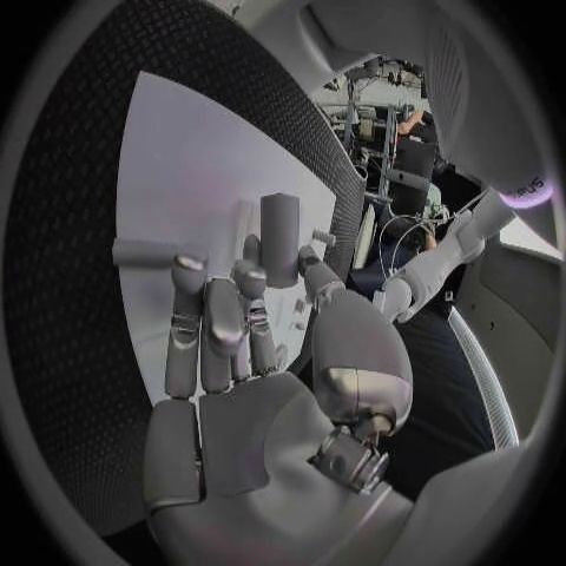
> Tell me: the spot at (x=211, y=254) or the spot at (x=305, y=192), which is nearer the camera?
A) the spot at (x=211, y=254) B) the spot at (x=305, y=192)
A)
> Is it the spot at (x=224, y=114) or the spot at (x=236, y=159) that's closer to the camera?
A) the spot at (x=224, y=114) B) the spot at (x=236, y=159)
A)
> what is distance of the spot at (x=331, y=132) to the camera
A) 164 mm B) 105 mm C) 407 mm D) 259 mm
D)
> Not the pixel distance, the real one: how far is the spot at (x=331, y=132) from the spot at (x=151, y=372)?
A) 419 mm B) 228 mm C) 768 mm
A)
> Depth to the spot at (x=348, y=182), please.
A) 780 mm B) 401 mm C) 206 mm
B)
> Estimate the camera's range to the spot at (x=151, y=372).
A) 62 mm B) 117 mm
B)
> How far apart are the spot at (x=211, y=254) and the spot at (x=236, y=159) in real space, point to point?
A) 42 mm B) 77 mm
B)
